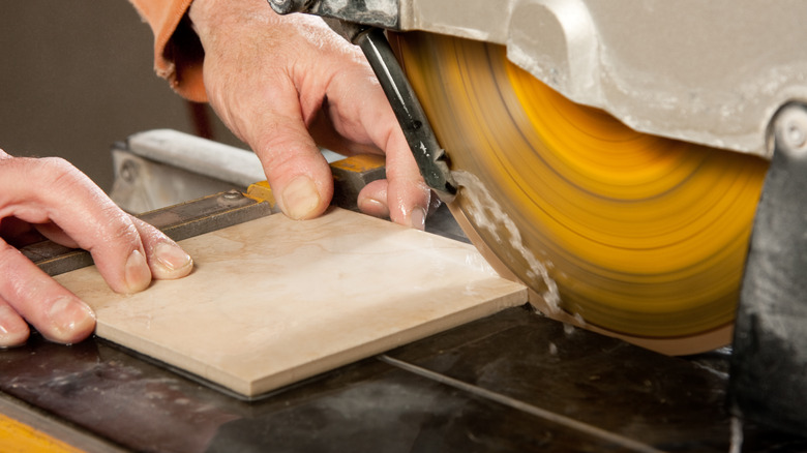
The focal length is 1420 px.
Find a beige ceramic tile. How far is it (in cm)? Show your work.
Location: (297, 300)
Edge pixels: (98, 321), (520, 288)
Span in the image = √((520 - 98)² + (321 - 288)²) = 423 px
True span ≈ 17.0 cm
Distance = focal length × true span / span in the image = 1420 × 17.0 / 423 = 57.1 cm
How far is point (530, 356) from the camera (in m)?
0.521
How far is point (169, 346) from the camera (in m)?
0.526
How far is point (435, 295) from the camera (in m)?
0.567
